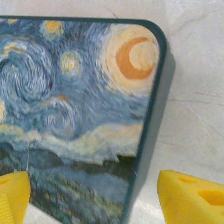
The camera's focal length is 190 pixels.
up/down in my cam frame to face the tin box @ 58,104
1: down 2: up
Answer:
2: up
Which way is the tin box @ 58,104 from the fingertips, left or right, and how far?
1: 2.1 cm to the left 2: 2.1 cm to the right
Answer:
1: 2.1 cm to the left
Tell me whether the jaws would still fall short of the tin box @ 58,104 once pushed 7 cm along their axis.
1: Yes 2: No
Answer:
2: No
